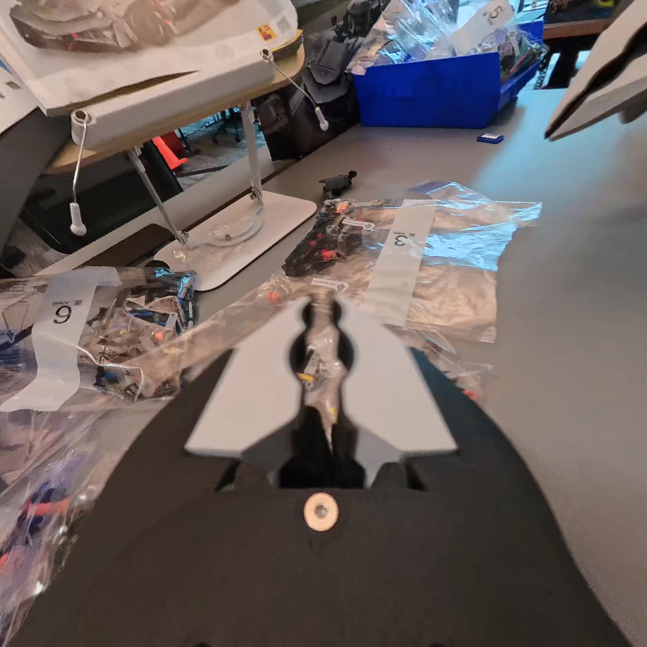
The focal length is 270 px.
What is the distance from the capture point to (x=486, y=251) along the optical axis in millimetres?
287

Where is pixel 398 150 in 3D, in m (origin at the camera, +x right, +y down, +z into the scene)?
(0.138, -0.319, 0.501)

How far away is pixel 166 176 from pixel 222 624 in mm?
1438

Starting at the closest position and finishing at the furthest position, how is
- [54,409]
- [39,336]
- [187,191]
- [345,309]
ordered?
[345,309] < [54,409] < [39,336] < [187,191]

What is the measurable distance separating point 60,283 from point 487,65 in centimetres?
65.1

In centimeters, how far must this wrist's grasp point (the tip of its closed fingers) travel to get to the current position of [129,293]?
25.6

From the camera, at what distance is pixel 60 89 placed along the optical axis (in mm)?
216

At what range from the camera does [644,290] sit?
225mm

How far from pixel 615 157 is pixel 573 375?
362 mm

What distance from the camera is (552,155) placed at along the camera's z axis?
387 millimetres

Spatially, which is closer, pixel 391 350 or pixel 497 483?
pixel 497 483

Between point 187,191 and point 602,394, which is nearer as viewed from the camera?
point 602,394

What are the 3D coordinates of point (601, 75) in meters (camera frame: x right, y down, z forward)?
(0.193, -0.172, 0.189)

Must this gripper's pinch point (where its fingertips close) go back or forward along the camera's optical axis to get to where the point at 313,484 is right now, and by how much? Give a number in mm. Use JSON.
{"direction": "forward", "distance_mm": 23}

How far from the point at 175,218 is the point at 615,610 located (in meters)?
0.638

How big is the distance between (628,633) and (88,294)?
437 mm

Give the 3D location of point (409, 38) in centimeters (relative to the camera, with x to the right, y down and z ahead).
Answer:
(15.9, -52.6, 50.2)

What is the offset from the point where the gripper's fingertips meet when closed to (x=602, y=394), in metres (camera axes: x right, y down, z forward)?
(0.187, 0.063, 0.030)

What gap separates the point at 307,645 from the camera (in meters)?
0.036

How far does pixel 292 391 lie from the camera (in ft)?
0.257

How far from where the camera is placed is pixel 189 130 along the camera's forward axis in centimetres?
377.6

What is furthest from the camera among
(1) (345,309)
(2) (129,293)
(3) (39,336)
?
(2) (129,293)

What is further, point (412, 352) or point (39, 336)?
point (39, 336)

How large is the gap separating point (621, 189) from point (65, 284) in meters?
0.614

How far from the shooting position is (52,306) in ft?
0.857

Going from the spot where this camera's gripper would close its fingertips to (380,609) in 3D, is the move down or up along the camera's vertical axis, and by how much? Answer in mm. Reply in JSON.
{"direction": "down", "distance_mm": 56}

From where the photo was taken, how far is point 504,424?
182mm
